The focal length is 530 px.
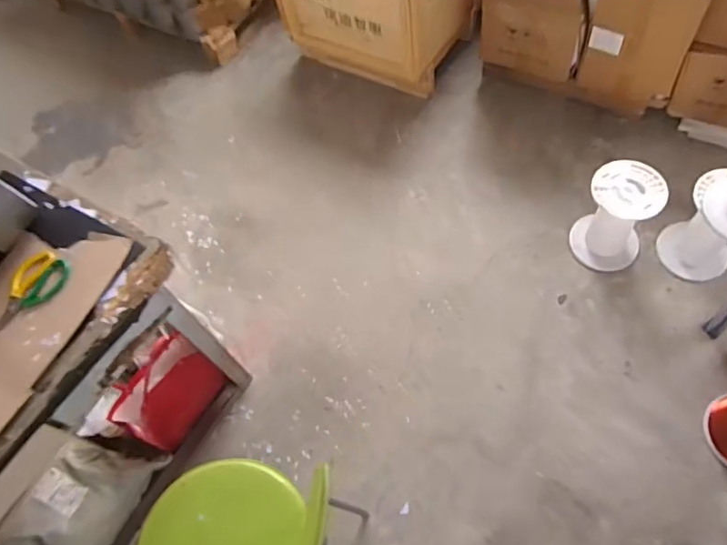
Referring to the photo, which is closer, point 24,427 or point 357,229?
point 24,427

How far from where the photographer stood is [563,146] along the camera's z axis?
2081mm

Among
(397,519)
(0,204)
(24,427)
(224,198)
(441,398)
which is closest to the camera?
(24,427)

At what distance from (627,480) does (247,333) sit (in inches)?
48.93

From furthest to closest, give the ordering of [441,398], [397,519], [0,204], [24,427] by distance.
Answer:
[441,398] > [397,519] > [0,204] > [24,427]

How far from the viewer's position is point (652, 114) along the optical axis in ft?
7.052

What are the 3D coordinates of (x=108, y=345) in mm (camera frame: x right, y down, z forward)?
(-453, 133, 977)

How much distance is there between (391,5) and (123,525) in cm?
190.8

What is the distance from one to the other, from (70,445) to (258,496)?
69.1 centimetres

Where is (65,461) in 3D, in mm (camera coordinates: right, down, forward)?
(-800, 515, 1466)

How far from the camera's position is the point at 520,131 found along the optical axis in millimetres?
2138

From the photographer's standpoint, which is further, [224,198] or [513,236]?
[224,198]

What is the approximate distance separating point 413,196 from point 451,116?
442mm

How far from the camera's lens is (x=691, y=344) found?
1.612 metres

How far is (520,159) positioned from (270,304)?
1107mm

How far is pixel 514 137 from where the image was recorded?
212.5 centimetres

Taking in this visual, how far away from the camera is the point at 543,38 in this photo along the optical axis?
1.954 metres

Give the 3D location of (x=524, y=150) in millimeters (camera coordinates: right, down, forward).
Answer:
(641, -478, 2083)

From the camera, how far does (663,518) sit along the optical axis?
4.401ft

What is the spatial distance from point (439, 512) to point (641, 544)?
0.536 metres

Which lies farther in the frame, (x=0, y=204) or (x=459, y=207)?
(x=459, y=207)

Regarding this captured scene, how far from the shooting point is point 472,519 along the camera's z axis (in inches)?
55.52

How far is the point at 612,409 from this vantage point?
150.6 centimetres
